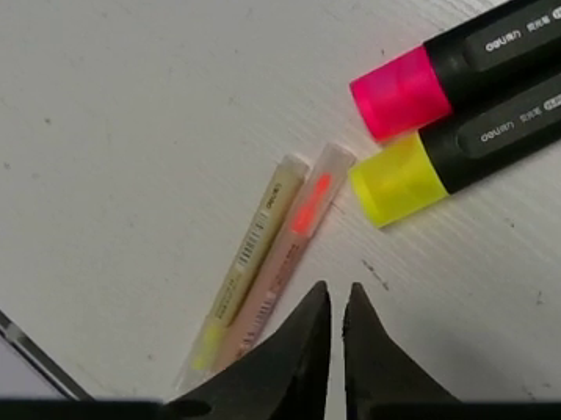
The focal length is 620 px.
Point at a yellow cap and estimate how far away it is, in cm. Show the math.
Location: (397, 184)
Edge pixels: (359, 200), (430, 164)
Span in the image = √((430 - 359)² + (200 - 164)²) = 80 px
True span ≈ 3.0 cm
Distance from the camera = focal length · true span / span in the image = 620 · 3.0 / 80 = 23.2 cm
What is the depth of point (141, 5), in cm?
27.2
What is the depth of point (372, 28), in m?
0.242
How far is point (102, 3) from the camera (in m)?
0.278
